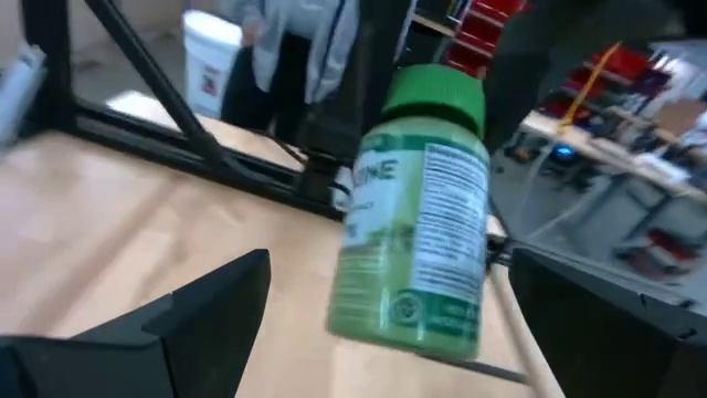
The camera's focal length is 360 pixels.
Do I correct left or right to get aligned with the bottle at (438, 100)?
right
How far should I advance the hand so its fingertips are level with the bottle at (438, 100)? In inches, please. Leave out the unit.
1.2
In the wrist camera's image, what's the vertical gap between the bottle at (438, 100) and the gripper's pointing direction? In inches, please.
1.8 up
